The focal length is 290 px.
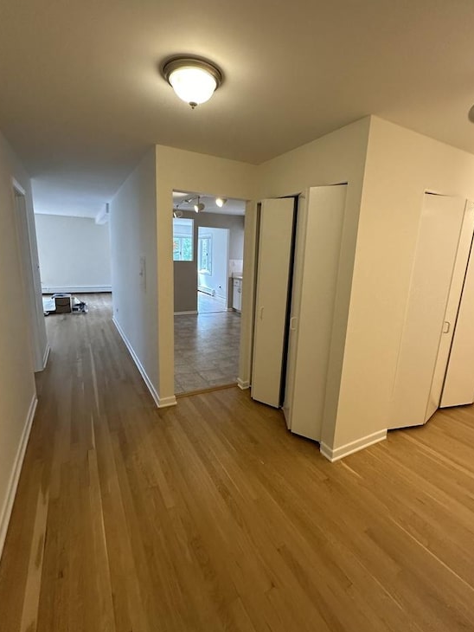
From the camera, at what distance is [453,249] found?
8.24 ft

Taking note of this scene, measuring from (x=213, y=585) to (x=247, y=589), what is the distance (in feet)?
0.56

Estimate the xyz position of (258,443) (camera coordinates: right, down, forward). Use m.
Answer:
(0.19, 1.11, 2.51)

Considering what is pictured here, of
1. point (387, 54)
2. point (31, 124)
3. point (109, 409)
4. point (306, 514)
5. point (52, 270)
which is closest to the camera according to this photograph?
point (387, 54)

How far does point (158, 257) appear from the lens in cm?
272

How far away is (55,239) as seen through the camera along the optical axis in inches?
350

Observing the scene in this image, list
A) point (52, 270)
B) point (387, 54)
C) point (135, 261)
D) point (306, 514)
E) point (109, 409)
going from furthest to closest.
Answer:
point (52, 270) → point (135, 261) → point (109, 409) → point (306, 514) → point (387, 54)

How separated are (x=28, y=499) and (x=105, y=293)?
343 inches

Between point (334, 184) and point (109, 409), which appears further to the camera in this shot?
point (109, 409)

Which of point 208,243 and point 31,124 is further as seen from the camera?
point 208,243

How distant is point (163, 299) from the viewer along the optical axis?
2.85 m

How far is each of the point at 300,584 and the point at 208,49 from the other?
262 cm

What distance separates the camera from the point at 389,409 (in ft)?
8.59

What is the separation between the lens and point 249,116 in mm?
1964

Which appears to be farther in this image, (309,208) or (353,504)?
(309,208)

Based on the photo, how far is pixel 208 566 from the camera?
4.99 feet

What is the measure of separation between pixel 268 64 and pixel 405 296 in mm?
1889

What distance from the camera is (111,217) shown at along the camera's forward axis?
5657 millimetres

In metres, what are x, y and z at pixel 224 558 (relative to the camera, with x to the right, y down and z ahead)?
(-0.07, 1.30, 1.56)

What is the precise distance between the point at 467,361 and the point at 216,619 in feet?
10.9

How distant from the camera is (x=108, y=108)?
194cm

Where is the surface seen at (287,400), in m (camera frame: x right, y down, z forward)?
(0.49, 0.81, 2.79)

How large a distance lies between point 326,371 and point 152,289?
74.0 inches
